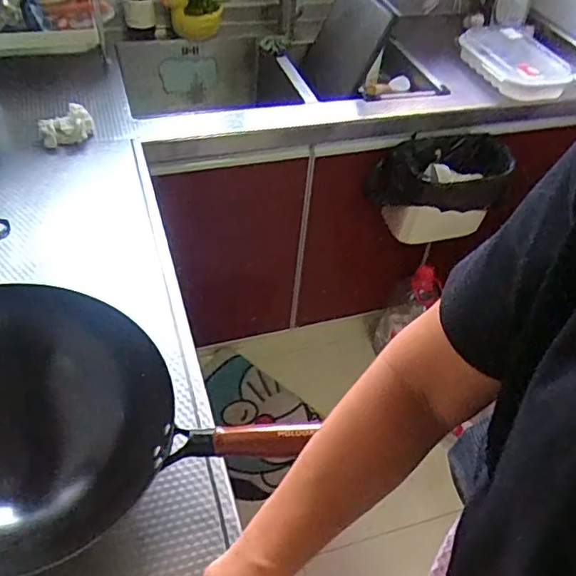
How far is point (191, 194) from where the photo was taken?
1269mm

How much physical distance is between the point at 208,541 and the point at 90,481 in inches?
5.37

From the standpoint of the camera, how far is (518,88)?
1.420 m

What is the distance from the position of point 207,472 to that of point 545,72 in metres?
1.352

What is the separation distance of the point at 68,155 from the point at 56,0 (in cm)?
50.1

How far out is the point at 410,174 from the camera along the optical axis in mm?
1337

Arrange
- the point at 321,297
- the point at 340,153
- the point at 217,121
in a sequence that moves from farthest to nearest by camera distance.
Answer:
1. the point at 321,297
2. the point at 340,153
3. the point at 217,121

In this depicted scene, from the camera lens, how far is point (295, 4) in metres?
1.617

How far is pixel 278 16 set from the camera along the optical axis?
1.591 meters

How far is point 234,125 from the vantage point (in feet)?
4.073

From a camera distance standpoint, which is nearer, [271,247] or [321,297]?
[271,247]

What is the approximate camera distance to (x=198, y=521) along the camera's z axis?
0.585 m

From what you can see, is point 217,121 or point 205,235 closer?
point 217,121

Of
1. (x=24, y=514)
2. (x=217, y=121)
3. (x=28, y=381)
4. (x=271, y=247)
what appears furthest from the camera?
(x=271, y=247)

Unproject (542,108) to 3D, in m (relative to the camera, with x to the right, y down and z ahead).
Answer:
(0.662, -0.466, 1.447)

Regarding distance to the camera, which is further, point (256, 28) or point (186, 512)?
point (256, 28)

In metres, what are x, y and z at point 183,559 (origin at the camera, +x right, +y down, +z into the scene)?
(-0.104, 0.272, 0.556)

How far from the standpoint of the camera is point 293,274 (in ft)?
5.396

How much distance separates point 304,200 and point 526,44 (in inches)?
29.37

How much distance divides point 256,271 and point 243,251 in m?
0.092

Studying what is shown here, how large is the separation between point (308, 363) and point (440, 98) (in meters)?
0.869

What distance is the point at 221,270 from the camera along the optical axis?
1.525 m

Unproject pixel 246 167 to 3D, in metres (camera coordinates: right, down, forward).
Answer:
(-0.093, -0.269, 1.241)
